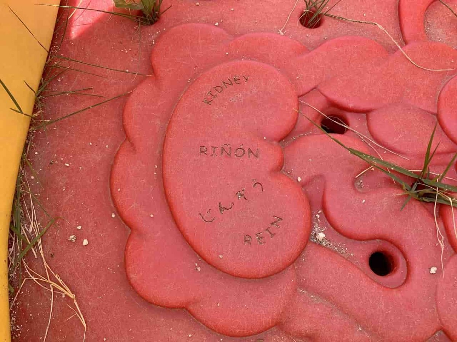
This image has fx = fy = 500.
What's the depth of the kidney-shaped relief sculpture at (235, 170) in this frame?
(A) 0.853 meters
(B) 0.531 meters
B
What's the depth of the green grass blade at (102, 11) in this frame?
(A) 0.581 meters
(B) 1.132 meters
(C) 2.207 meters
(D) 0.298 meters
A
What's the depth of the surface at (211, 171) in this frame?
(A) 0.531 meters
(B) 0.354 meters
A
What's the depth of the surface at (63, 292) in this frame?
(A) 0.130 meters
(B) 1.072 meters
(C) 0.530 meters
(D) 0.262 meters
C
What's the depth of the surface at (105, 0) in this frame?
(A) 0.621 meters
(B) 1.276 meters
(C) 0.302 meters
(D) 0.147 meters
A
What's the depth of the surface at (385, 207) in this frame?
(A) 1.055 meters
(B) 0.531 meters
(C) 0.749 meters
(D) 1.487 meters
B
